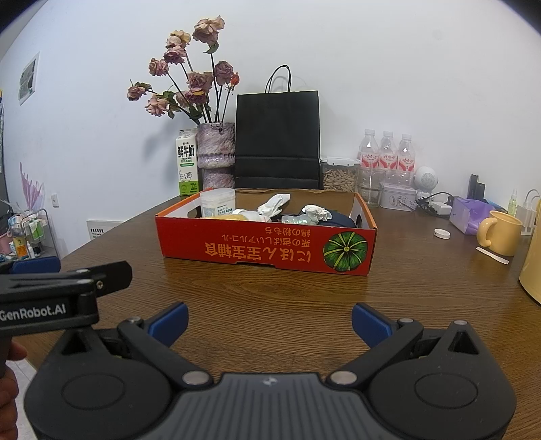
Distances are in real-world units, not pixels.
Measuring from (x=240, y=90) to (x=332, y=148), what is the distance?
1.229 feet

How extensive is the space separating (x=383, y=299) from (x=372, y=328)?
20.1cm

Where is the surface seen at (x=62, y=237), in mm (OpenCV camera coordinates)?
(-1455, -44, 1299)

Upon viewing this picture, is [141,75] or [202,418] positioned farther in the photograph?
[141,75]

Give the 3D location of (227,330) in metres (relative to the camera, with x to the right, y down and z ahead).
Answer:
(-0.045, 0.089, 0.245)

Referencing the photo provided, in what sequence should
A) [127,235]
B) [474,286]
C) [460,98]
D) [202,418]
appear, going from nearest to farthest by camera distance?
[202,418] → [474,286] → [127,235] → [460,98]

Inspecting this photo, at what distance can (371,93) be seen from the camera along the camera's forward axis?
25.75 inches

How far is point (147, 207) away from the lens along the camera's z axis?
40.19 inches

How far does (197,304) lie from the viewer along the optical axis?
28.5 centimetres

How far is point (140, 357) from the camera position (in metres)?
0.066

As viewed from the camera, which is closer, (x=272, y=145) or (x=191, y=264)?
(x=191, y=264)

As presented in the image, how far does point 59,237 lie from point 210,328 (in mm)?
1798

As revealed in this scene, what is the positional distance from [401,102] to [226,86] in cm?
59.3

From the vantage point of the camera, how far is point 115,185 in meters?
1.019

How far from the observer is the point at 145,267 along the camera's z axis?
364 millimetres

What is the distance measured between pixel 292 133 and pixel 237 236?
0.459 meters

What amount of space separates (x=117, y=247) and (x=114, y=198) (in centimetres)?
80.5

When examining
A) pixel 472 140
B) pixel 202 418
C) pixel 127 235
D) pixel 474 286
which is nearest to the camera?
pixel 202 418

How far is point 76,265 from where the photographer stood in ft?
1.205

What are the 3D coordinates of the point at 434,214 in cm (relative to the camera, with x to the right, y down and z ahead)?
(48.1, -8.8, 62.3)

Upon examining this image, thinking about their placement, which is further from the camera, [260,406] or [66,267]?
[66,267]

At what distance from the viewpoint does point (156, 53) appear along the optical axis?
732mm

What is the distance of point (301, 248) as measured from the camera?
1.094ft
